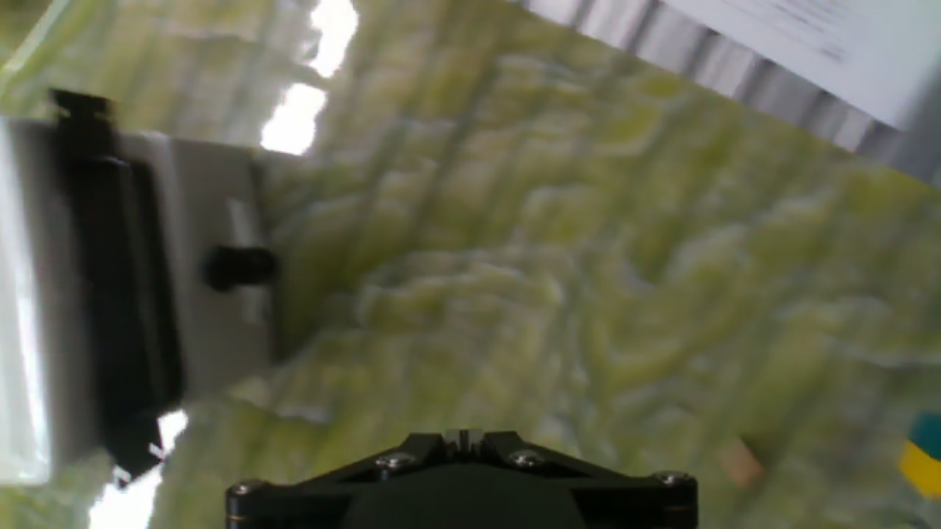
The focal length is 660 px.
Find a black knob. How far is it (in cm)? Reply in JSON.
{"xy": [240, 266], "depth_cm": 41.4}
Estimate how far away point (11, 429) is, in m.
0.293
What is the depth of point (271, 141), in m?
0.457
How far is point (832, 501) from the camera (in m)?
0.431
